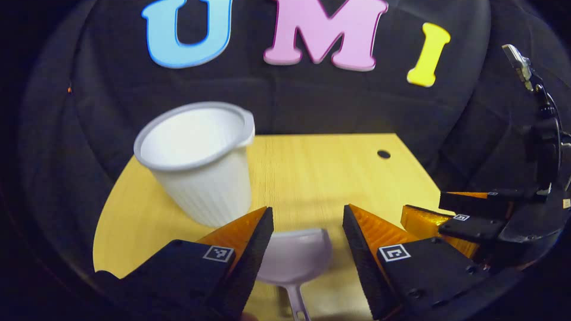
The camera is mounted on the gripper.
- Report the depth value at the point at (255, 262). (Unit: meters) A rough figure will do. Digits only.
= 0.10
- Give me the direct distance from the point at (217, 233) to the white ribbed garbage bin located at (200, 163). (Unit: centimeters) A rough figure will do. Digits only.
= 11
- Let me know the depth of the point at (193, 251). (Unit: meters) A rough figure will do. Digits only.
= 0.07
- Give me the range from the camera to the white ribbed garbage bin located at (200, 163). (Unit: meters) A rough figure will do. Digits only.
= 0.19
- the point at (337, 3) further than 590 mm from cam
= No.
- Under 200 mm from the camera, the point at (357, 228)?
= Yes.
